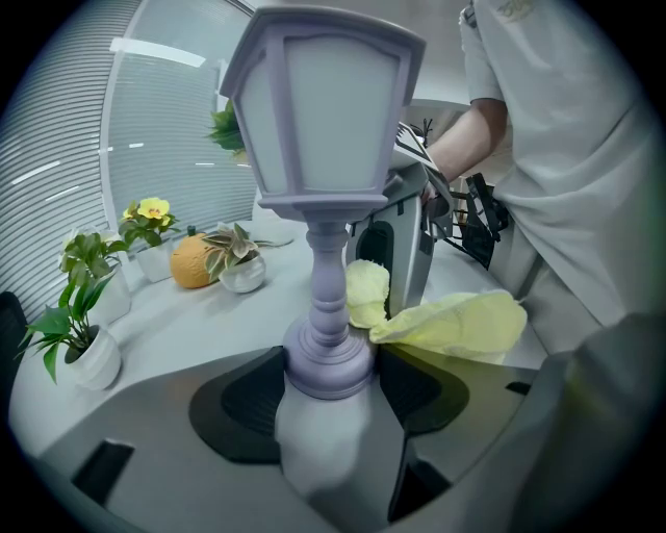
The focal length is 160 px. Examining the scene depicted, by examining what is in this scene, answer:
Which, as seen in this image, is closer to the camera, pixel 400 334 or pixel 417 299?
pixel 400 334

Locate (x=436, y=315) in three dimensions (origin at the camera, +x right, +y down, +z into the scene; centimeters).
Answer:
(5.4, 2.6, 7.3)

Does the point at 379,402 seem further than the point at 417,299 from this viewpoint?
No

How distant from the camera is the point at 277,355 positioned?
0.08 meters

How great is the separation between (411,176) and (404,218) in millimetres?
35

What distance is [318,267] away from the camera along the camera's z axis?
6.9 cm

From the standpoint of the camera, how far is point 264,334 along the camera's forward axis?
129mm

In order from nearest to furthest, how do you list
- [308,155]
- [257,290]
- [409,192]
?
1. [308,155]
2. [409,192]
3. [257,290]

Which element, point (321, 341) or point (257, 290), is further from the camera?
point (257, 290)

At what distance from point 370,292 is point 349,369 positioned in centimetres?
4.9

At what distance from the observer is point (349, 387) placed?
0.278 feet

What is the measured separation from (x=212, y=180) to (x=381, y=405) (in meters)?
1.00

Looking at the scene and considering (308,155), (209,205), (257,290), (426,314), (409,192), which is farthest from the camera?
(209,205)

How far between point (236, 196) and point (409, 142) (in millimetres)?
970

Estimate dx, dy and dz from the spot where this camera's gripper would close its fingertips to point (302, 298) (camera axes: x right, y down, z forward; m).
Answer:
(-0.045, -0.018, 0.068)

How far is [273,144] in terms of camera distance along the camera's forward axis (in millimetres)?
36

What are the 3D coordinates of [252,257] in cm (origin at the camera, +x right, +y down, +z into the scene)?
(-9.9, -1.2, 17.8)

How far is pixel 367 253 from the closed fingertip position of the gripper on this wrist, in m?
0.09

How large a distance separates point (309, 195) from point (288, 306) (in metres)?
0.14

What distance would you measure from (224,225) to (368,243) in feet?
0.59

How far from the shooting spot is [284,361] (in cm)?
8.9

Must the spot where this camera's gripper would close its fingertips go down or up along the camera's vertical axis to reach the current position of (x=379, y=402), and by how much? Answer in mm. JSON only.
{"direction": "down", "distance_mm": 32}

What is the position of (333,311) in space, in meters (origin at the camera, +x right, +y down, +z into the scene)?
(0.000, 0.022, 0.076)

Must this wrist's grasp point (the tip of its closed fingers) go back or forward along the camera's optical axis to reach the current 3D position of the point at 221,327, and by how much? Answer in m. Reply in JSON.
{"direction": "forward", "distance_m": 0.022}

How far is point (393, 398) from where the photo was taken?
68mm

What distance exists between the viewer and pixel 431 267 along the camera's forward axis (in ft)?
0.83

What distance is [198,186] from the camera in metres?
0.56
